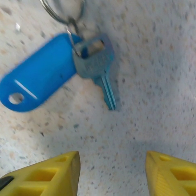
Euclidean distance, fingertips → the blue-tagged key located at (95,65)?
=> Distance is 0.05 m.
